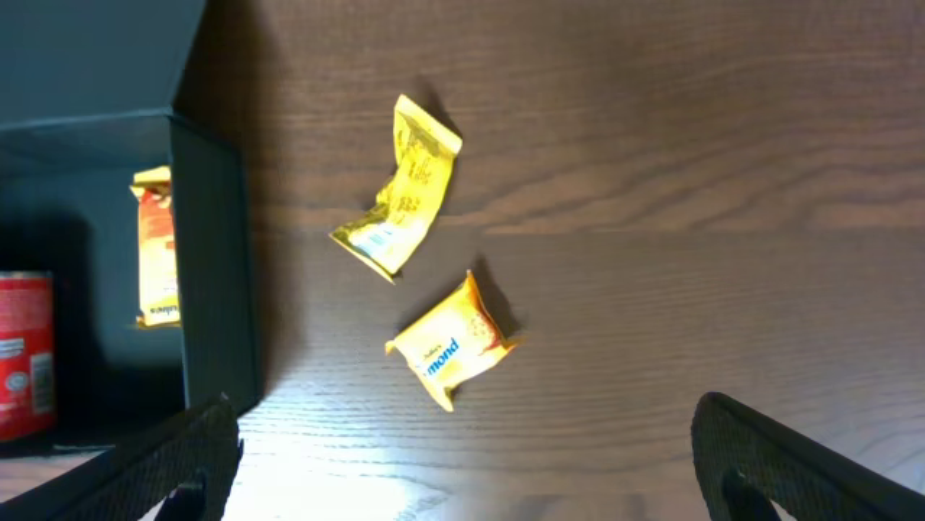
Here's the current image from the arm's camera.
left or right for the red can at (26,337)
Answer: Left
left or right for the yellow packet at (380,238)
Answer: Left
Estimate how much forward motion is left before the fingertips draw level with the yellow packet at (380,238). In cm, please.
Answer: About 20.0 centimeters
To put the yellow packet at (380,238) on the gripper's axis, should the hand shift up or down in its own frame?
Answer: Down
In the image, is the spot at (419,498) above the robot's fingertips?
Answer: No
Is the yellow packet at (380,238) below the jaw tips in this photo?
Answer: No
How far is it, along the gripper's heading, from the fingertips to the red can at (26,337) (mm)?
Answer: About 168 millimeters
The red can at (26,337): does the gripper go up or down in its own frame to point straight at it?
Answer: Down
